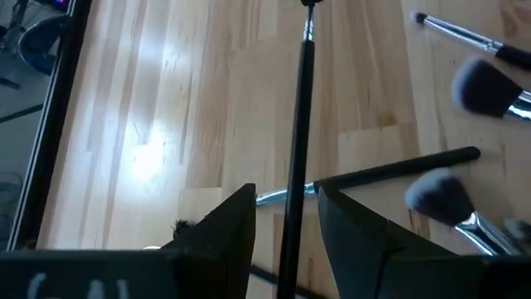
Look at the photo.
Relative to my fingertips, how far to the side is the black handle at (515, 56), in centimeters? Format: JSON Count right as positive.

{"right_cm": 10.6}

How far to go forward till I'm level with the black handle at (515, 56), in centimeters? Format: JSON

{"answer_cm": 3.6}

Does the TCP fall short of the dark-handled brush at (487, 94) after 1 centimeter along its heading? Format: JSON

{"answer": true}

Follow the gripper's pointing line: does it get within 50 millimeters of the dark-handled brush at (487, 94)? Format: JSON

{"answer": false}

